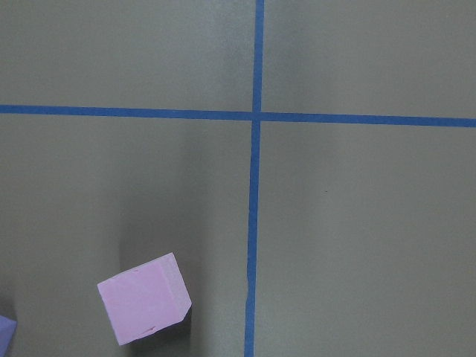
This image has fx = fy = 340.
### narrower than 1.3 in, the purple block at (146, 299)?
no

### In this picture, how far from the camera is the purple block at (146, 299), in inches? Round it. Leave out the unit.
12

